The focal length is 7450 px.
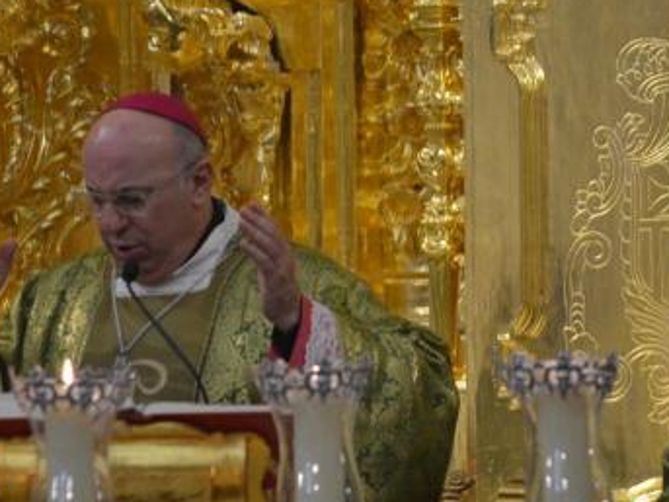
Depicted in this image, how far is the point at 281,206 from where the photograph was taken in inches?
763

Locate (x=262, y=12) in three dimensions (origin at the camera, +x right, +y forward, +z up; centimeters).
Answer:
(-19, 1921, 61)

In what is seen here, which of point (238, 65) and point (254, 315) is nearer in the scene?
point (254, 315)

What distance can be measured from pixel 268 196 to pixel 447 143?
1.08 metres

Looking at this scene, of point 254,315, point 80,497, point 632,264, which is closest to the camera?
point 80,497

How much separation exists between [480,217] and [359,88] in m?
1.68

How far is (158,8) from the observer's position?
1911cm

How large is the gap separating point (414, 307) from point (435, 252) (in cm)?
53

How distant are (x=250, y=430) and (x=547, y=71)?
246 inches

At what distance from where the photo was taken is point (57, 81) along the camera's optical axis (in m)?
19.8

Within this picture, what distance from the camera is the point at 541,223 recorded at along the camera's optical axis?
57.8 feet

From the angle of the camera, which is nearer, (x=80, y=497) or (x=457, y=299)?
(x=80, y=497)

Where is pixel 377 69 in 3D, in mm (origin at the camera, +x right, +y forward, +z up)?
(111, 19268, 469)

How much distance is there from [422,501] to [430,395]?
0.20m

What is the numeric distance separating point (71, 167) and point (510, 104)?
2399mm

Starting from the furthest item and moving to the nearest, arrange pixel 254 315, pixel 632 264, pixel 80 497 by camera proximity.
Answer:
pixel 632 264, pixel 254 315, pixel 80 497

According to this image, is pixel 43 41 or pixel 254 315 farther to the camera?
pixel 43 41

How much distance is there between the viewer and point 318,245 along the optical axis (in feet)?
63.3

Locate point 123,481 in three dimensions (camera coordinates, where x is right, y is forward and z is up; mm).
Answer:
(-318, 11235, -347)

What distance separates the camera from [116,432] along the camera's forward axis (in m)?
11.3

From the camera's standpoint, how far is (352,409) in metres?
11.1

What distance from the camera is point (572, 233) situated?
1760 cm

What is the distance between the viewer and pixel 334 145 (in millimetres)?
19316
